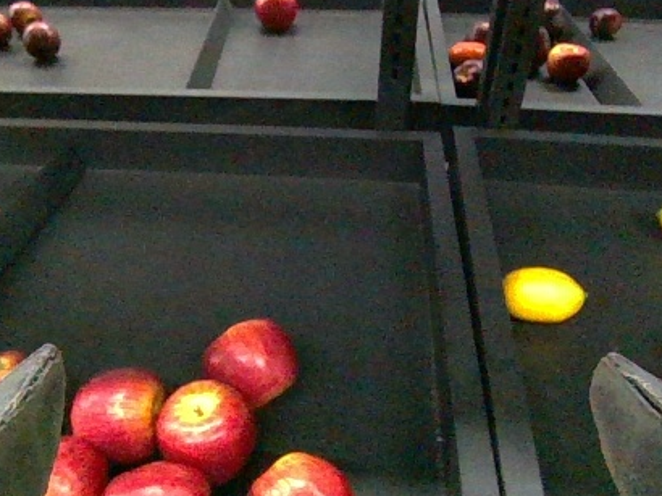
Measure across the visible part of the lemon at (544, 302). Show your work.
Actual size ≈ 5.8 cm
Edge pixels: (544, 267), (544, 322)
Apparent size = 322 - 267 = 55 px
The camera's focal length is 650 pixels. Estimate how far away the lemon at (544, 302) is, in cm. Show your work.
Depth = focal length × actual size / apparent size = 650 × 5.8 / 55 = 68.5 cm
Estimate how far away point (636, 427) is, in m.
0.089
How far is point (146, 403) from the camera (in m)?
0.533
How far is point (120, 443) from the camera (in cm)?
51.5
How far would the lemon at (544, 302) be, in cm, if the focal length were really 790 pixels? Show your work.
Depth = focal length × actual size / apparent size = 790 × 5.8 / 55 = 83.3 cm
